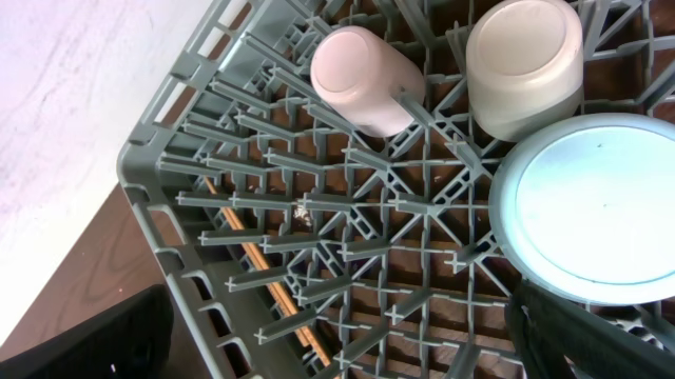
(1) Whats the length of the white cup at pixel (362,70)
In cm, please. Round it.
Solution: 9
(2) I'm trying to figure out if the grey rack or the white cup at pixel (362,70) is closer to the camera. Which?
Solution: white cup
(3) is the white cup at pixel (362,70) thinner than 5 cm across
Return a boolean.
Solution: False
